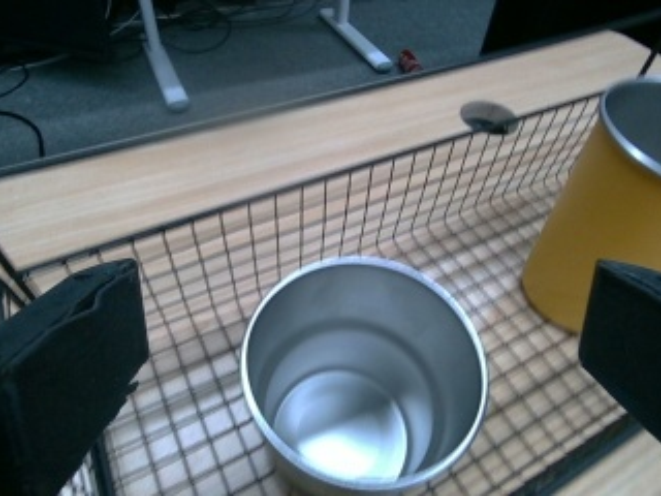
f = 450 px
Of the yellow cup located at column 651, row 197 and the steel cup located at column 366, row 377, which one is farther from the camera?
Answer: the steel cup
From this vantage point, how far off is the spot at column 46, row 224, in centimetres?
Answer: roughly 27.3 cm
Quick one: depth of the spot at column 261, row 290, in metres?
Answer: roughly 0.255 m
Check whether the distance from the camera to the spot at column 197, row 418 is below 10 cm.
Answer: no
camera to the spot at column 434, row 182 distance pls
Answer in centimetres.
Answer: roughly 32.3 cm
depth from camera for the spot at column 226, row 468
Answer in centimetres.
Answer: roughly 19.5 cm
